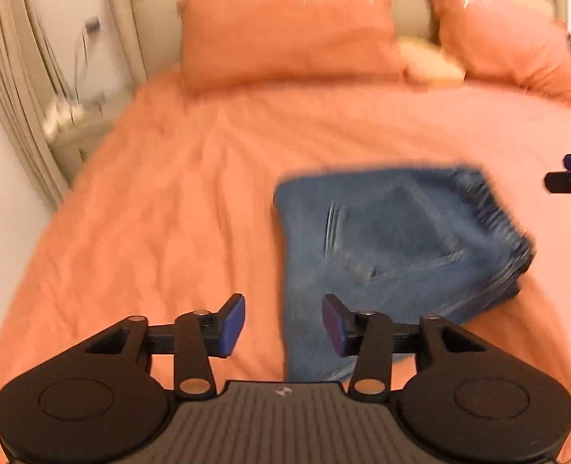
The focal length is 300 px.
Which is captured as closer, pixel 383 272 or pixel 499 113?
pixel 383 272

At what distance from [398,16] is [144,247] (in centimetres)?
102.7

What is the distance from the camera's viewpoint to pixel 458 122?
1.837ft

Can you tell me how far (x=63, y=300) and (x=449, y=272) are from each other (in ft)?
1.73

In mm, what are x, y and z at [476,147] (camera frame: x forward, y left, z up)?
(496, -389, 172)

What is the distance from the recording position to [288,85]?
73.4 centimetres

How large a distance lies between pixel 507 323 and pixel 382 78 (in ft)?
2.21

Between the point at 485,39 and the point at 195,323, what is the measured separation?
106.5 cm

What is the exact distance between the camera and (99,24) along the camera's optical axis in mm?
820

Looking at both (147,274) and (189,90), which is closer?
(147,274)

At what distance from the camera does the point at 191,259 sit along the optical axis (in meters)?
0.39

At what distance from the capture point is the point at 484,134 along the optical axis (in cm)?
52.2

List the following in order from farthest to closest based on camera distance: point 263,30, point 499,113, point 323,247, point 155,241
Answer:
1. point 263,30
2. point 499,113
3. point 155,241
4. point 323,247

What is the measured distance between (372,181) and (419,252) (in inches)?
4.65

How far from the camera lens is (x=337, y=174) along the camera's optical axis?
0.39 metres

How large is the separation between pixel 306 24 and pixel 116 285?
75.7 cm

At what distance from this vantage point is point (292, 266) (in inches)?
12.48

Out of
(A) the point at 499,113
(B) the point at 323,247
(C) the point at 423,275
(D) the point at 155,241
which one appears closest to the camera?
(C) the point at 423,275

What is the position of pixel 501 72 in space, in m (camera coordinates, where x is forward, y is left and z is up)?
(0.651, -0.689, 0.504)

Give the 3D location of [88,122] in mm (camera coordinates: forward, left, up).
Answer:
(911, 767, 425)

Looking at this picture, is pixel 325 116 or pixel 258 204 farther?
pixel 325 116

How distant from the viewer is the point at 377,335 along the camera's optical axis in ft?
0.27

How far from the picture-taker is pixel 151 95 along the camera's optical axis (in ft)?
2.73
